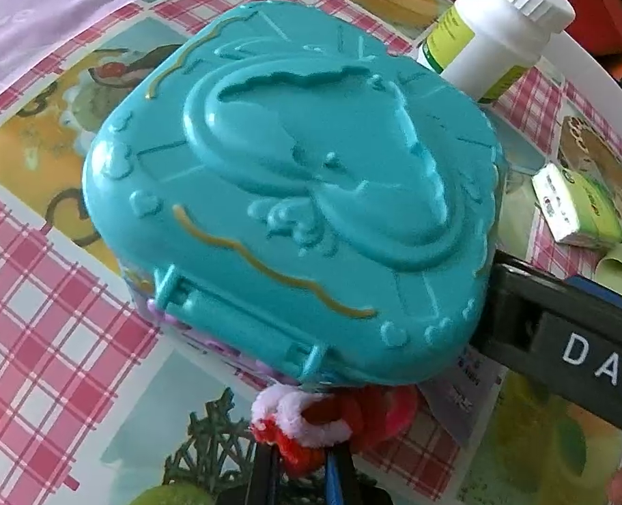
> How much distance separates the camera from point (x=403, y=170)? Report lengths in meters.
0.073 meters or so.
> how far is it point (x=184, y=480) to point (x=137, y=468)
Report lengths in meters.
approx 0.016 meters
> Work out how much farther point (x=620, y=161) lies from the camera than point (x=137, y=468) does. Report lengths in meters.
Close to 0.212 meters.
